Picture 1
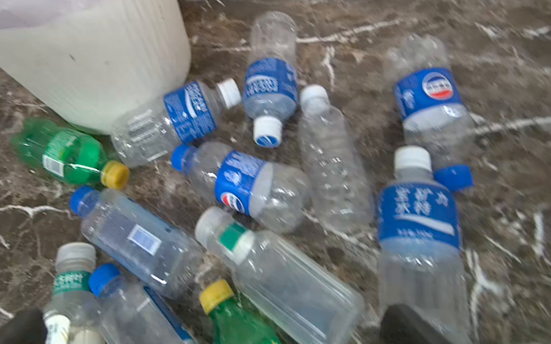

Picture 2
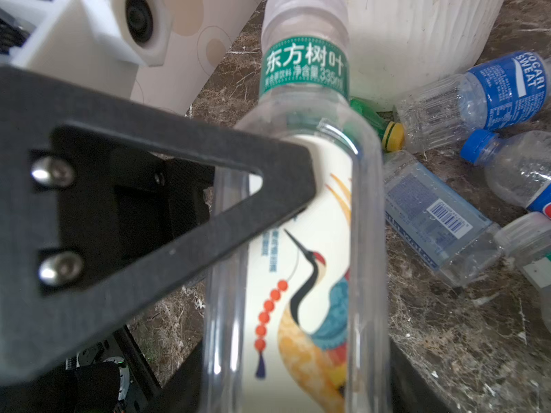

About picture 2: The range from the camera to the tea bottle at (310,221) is 0.066m.
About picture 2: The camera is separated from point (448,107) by 0.210m.
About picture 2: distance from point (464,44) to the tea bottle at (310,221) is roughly 0.290m
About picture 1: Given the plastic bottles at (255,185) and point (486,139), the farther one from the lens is point (486,139).
